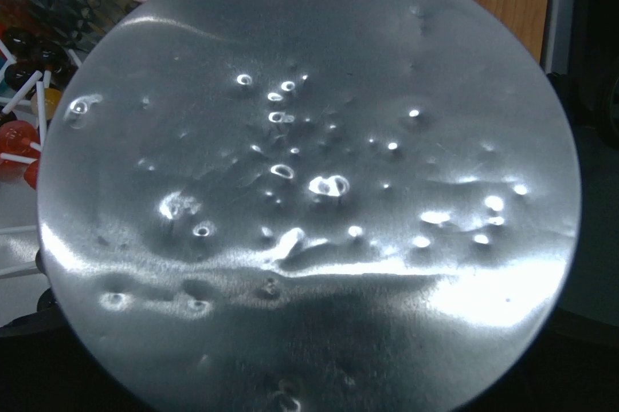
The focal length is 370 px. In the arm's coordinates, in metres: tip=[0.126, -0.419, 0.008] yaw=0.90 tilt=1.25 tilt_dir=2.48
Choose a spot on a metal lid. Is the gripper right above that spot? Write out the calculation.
Metal lid: pixel (310, 173)
Going straight down, the gripper lands at: (309, 256)
Gap right in the picture ≈ 0.004 m
Gap up in the picture ≈ -0.010 m (as if seen from straight overhead; perspective puts the point's pixel above the landing spot)
Picture right, in the arm's axes = (cos(yaw), sin(yaw)) = (cos(0.90), sin(0.90)) = (0.622, 0.783)
Picture up, in the arm's axes = (-sin(yaw), cos(yaw)) = (-0.783, 0.622)
Move = gap right × picture right + gap up × picture up = 0.004 × (0.622, 0.783) + (-0.010) × (-0.783, 0.622) = (0.010, -0.003) m
Goal = tip + move = (0.126, -0.419) + (0.010, -0.003) = (0.136, -0.422) m
Distance to move = √(0.010² + (-0.003)²) = 0.010 m
Lined up (within 0.02 m)? 0.010 < 0.02, so yes
